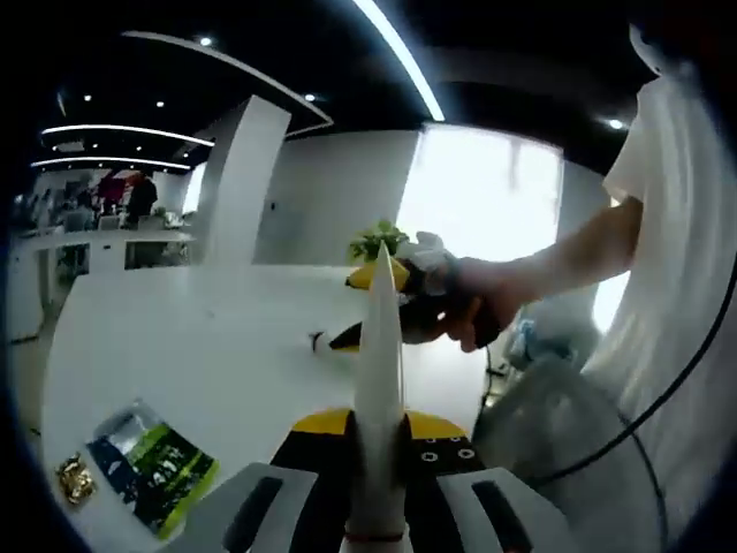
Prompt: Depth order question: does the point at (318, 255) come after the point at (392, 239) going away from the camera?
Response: Yes

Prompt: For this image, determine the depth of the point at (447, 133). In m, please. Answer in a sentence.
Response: The camera's distance to the point at (447, 133) comes out to 2.27 m.

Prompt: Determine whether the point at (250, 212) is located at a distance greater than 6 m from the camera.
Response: No

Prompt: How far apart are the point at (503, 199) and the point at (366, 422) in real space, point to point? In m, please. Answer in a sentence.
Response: The point at (503, 199) and the point at (366, 422) sit about 2.71 m from each other.

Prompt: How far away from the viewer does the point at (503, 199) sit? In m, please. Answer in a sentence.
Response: In this image, the depth of the point at (503, 199) is roughly 2.19 m.

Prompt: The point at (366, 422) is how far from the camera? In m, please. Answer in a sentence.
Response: The range from the camera to the point at (366, 422) is 0.10 m.

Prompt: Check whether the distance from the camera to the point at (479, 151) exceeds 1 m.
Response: Yes

